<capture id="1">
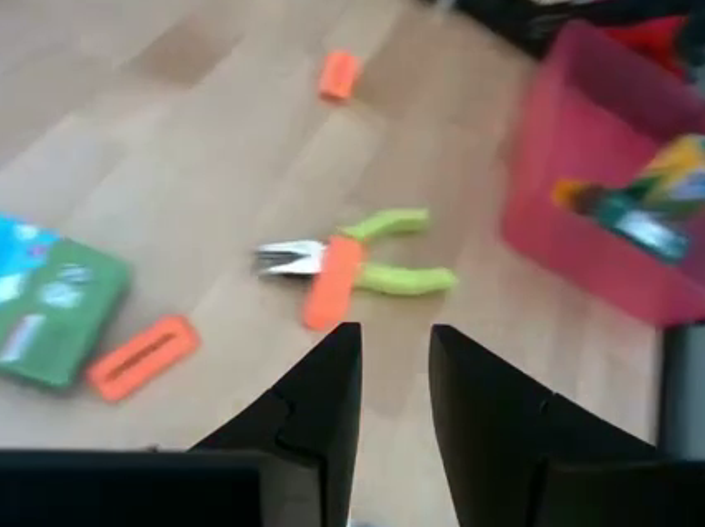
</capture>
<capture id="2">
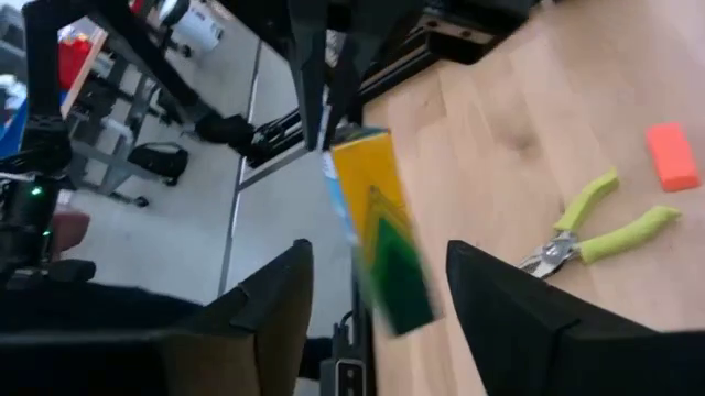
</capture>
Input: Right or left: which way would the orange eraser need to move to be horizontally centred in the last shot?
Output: left
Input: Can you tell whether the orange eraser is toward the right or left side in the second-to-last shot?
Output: left
